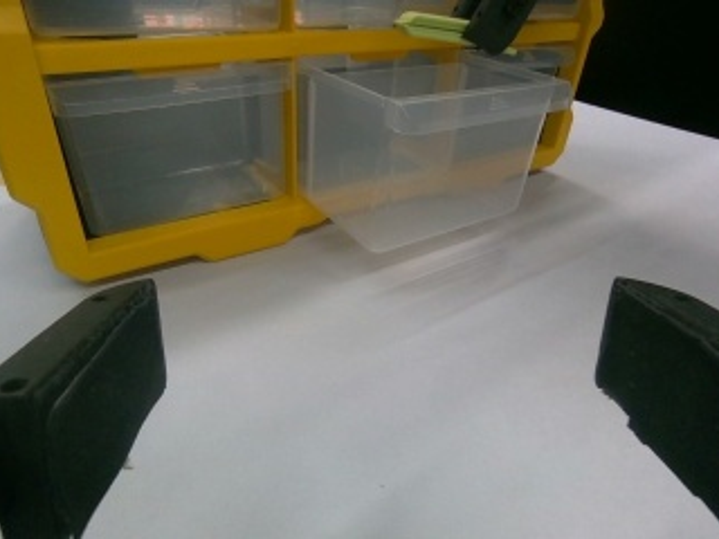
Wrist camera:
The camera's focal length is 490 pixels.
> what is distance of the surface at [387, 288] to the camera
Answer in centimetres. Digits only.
26.9
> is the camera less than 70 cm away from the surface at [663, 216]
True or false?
true
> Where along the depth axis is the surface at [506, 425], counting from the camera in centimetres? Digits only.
19.5
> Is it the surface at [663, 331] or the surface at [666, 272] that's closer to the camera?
surface at [663, 331]
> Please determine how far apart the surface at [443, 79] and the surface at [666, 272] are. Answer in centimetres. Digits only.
18.3
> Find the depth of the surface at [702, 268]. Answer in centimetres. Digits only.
31.4
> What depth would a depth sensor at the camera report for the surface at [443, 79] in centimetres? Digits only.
32.1
